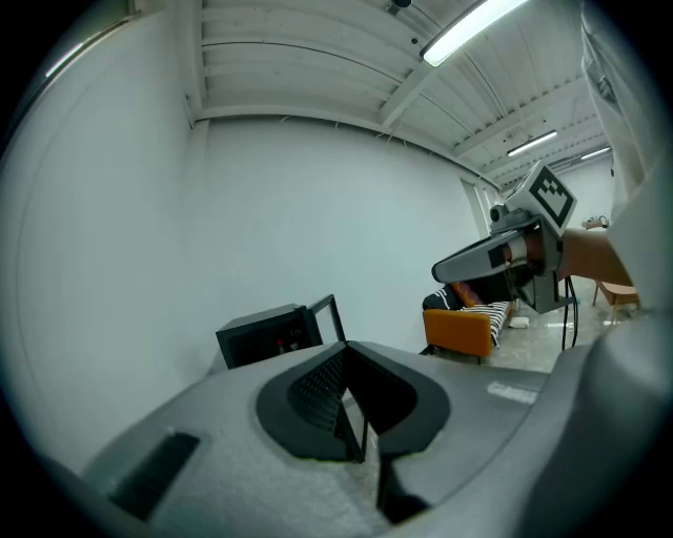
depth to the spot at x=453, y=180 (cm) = 238.9
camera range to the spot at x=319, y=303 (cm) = 75.9
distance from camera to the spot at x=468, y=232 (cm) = 229.2
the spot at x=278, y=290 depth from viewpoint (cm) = 102.2
